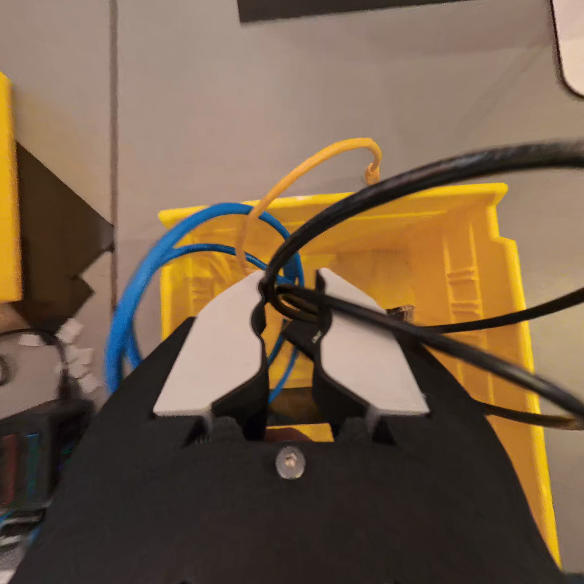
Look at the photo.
Depth estimate for the yellow bin at column 448, row 252, please. I need it in centimeters. Reply in plain English. Answer: Close to 19.2 centimeters.
How far does the camera sit from the dark box at column 25, row 442 in centimeters? Reply in plain English. Answer: I'd estimate 20.7 centimeters.
The point at column 398, row 177 — depth in centimeters? Reply in plain English. Answer: The depth is 6.4 centimeters.
Depth comparison between the point at column 74, row 135 and the point at column 226, row 564: which is farther? Reply in plain English. Answer: The point at column 74, row 135 sits farther back.
In the actual world, the yellow bin at column 448, row 252 is how far from the point at column 226, row 564 in centimeters? Reply in plain English. Answer: Approximately 21.6 centimeters.
